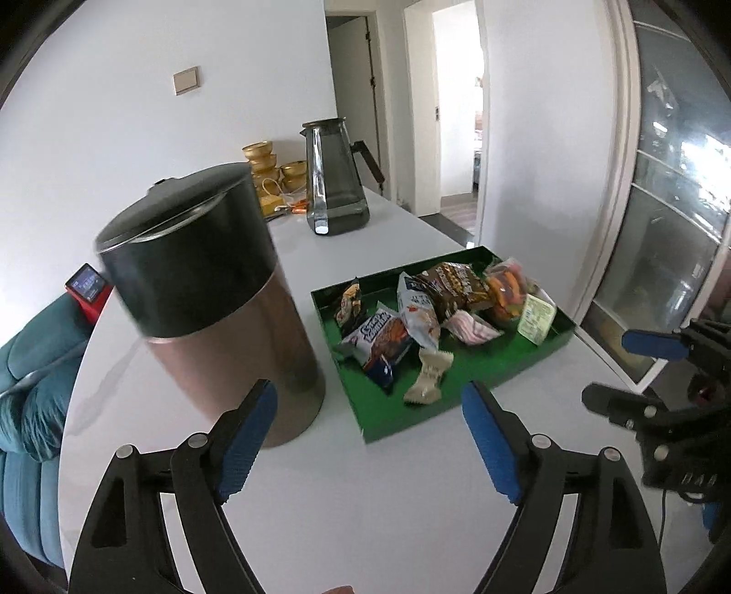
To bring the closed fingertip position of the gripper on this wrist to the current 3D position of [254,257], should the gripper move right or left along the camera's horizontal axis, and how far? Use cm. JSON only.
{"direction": "left", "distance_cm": 7.3}

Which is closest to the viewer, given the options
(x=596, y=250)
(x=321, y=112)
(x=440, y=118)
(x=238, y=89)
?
(x=238, y=89)

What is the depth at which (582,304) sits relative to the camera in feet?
3.496

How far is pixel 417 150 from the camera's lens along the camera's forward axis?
1.835 meters

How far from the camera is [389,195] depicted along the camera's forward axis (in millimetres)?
2143

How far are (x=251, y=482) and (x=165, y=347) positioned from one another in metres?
0.161

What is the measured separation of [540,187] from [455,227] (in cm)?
103.1

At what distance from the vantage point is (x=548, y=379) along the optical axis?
279mm

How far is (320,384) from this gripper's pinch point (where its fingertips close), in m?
0.170

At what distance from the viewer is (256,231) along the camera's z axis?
0.167m

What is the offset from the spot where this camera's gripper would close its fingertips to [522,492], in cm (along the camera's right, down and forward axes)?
(4.4, 1.7, -7.4)

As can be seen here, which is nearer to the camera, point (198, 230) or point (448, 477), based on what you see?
point (198, 230)

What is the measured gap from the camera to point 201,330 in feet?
0.515

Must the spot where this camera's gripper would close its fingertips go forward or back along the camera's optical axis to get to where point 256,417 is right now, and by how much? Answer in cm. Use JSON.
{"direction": "back", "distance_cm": 3.9}

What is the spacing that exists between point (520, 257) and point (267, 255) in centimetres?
145.7

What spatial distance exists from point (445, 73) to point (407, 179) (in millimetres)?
1017

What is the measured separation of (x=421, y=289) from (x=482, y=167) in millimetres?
1283

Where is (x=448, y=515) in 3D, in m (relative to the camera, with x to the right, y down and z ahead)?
(0.072, 0.183, 0.188)

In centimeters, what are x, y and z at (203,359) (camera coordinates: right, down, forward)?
(-11.5, 3.7, 17.1)

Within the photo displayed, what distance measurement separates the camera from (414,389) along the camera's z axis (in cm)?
27.8

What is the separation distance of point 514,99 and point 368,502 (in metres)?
1.465

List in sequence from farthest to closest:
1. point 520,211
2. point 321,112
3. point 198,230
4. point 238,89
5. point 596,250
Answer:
point 520,211 > point 596,250 > point 321,112 > point 238,89 > point 198,230

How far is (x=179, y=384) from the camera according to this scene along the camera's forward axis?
189 mm

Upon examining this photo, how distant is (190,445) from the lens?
6.6 centimetres

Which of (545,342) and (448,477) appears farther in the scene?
(545,342)

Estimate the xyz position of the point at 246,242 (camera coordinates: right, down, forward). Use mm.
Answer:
(-75, -40, 159)
